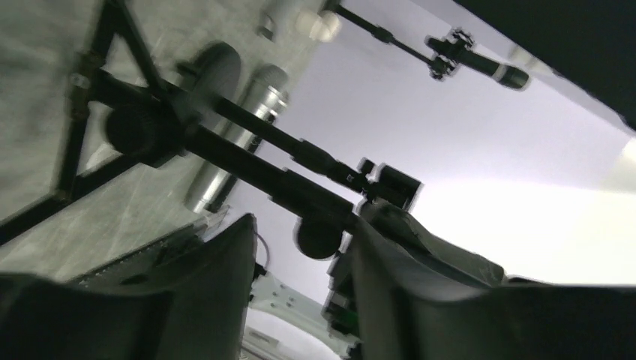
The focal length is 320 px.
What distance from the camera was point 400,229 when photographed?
0.149m

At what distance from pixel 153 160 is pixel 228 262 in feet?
0.261

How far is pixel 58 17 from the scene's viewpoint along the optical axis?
0.142 meters

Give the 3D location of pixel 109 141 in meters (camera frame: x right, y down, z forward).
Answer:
(-0.087, -0.017, 0.135)

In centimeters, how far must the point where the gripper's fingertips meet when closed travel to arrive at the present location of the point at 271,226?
73.6

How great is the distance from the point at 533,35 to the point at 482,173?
2.629 feet

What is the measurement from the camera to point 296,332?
2.954 feet

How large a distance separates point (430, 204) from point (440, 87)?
1.034 feet

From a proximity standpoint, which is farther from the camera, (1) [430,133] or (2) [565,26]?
(1) [430,133]

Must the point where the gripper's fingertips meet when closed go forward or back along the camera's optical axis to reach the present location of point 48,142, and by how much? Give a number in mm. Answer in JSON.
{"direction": "forward", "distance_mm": 24}

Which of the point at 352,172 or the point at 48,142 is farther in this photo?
the point at 352,172

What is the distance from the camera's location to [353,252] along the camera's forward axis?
0.430 feet

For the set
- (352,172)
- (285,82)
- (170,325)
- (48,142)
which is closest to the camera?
(170,325)

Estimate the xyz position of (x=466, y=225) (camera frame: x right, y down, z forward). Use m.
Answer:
(0.406, 0.118, 0.879)

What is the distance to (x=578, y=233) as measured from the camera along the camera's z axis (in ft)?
2.901

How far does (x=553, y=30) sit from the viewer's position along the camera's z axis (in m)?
0.148

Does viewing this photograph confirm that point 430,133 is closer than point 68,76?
No

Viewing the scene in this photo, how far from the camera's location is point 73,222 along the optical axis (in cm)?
23.4

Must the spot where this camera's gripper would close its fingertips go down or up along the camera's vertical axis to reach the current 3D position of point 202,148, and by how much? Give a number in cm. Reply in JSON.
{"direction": "up", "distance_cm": 3.4}

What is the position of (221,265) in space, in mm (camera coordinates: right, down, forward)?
(-27, 24, 91)

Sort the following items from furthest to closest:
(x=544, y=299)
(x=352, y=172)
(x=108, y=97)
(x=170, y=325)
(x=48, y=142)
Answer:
(x=352, y=172) > (x=48, y=142) > (x=108, y=97) > (x=170, y=325) > (x=544, y=299)

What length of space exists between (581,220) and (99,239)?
3.612ft

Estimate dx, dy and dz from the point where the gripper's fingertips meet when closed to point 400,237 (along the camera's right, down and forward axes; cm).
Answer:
(4.6, 0.9, 0.4)

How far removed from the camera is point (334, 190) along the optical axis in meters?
0.861

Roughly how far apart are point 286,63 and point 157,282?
1.876 feet

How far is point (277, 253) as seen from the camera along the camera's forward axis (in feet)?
2.860

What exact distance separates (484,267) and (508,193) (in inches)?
31.20
